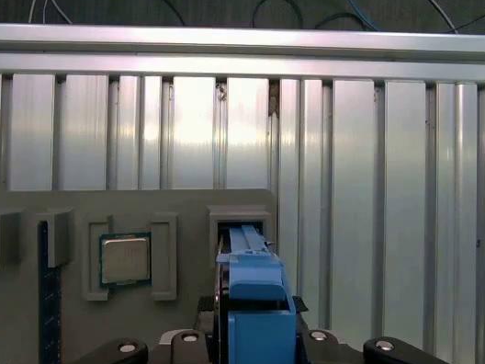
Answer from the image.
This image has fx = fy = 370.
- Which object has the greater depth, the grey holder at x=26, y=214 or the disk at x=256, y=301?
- the grey holder
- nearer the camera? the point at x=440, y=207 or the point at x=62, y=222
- the point at x=62, y=222
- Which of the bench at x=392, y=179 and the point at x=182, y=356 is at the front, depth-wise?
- the point at x=182, y=356
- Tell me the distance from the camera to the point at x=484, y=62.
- 29.0 centimetres
